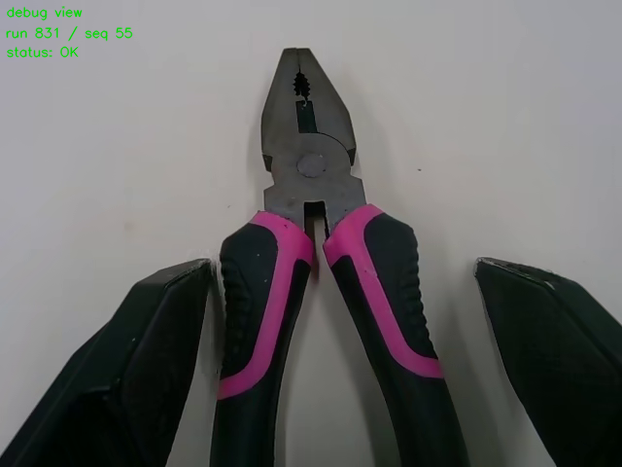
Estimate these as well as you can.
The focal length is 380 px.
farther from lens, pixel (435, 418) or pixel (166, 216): pixel (166, 216)
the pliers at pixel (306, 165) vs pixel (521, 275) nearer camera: pixel (521, 275)
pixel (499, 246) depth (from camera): 10.3 cm
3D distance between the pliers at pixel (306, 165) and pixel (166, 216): 4.4 cm
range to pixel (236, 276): 8.6 cm
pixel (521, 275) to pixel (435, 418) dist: 3.5 cm
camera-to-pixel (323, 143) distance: 10.4 cm
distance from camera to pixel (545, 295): 7.1 cm
